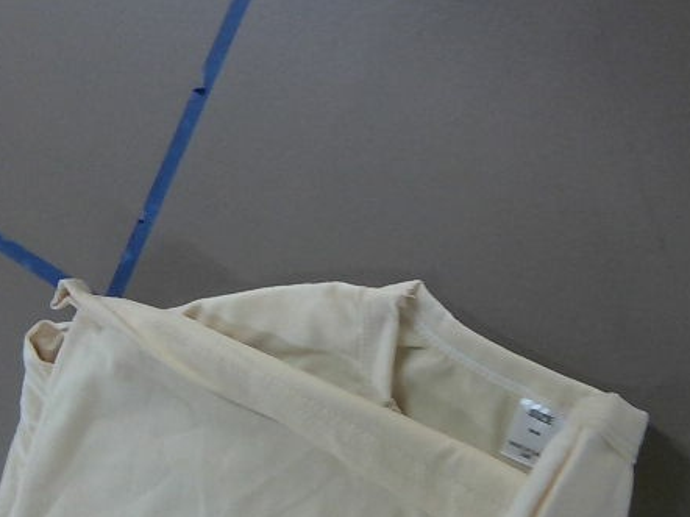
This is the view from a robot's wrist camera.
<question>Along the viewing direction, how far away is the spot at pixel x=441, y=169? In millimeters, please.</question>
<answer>320 mm</answer>
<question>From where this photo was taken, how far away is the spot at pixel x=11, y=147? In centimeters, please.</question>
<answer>42.5 cm</answer>
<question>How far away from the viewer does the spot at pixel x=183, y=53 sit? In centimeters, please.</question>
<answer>37.9 cm</answer>
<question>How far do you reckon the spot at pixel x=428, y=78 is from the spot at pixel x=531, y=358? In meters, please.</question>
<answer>0.132 m</answer>
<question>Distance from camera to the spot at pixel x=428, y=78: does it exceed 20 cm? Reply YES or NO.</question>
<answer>YES</answer>
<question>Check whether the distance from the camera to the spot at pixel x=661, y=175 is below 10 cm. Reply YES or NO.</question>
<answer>NO</answer>
